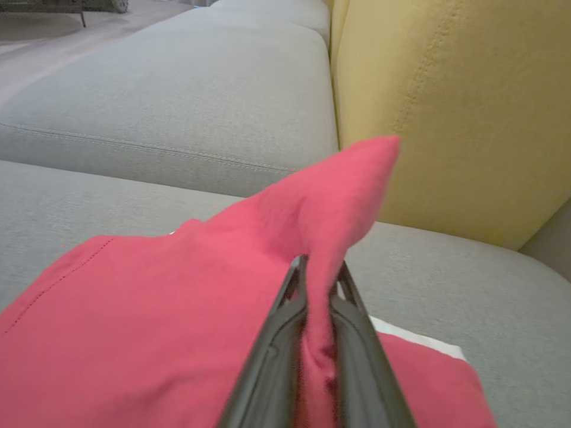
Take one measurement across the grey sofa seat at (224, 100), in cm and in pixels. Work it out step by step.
Actual span ≈ 51.9 cm
Endpoints: (52, 74), (333, 117)
Span in pixels = sqrt((333 - 52)^2 + (117 - 74)^2) = 284 px
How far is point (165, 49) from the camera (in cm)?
65.2
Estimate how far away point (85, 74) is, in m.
0.510
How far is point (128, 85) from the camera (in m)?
0.499
